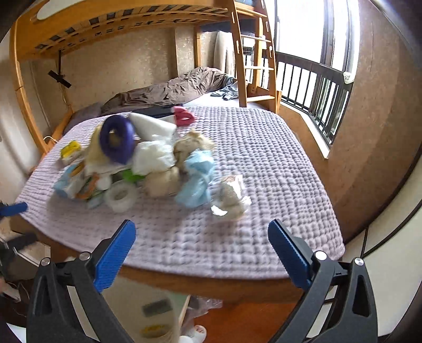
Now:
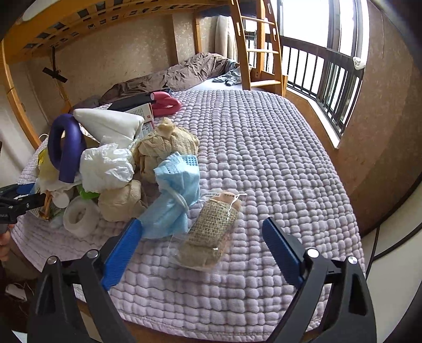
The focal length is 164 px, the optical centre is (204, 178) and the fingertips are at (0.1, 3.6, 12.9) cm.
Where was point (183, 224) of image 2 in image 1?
[206, 197]
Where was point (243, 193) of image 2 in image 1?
[246, 179]
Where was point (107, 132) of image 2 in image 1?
[154, 133]
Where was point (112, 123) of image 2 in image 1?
[156, 126]
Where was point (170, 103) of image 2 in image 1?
[187, 116]
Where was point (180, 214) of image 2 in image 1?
[205, 190]
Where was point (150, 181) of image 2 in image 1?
[181, 169]
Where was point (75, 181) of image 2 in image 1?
[125, 166]
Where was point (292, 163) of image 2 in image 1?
[280, 162]
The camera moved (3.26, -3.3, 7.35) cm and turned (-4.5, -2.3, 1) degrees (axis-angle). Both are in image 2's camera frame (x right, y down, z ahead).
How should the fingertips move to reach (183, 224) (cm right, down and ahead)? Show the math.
Match in image 1: (206, 197)
Lens distortion: small
Corrected for the turn = (206, 197) rotated by (4.5, 2.3, -1) degrees = (213, 184)
Parallax in y = 184 - 224 = -40 px
Pixels from centre = 184 - 178 = 6 px
Depth = (focal length * move down - pixels from centre * move ahead) / parallax = (164 * (-3.3) - 6 * 7.35) / (-40) = (-541.2 - 44.1) / (-40) = -585.3 / (-40) = 14.6 cm
Right of the camera = (x - centre x) * depth / focal length = (183 - 204) * 14.6 / 164 = -1.9 cm
Down from the camera = (y - centre y) * depth / focal length = (224 - 178) * 14.6 / 164 = 4.1 cm
Offset = (right, down, depth) - fingertips = (-1.9, 4.1, 14.6) - (0.1, 3.6, 12.9) = (-2.0, 0.5, 1.7) cm
If I closed now, would that point be between the fingertips? maybe
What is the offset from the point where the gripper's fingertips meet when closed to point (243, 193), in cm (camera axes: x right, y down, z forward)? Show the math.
Match in image 1: (246, 179)
Lens distortion: small
Corrected for the turn = (246, 179) rotated by (4.5, 2.3, -1) degrees = (253, 165)
Parallax in y = 165 - 193 = -28 px
Pixels from centre = 165 - 178 = -13 px
Depth = (focal length * move down - pixels from centre * move ahead) / parallax = (164 * (-3.3) - (-13) * 7.35) / (-28) = (-541.2 - (-95.55)) / (-28) = -445.65 / (-28) = 15.9 cm
Right of the camera = (x - centre x) * depth / focal length = (243 - 204) * 15.9 / 164 = 3.8 cm
Down from the camera = (y - centre y) * depth / focal length = (193 - 178) * 15.9 / 164 = 1.5 cm
Offset = (right, down, depth) - fingertips = (3.8, 1.5, 15.9) - (0.1, 3.6, 12.9) = (3.7, -2.1, 3.0) cm
If I closed now, would that point be between the fingertips? no
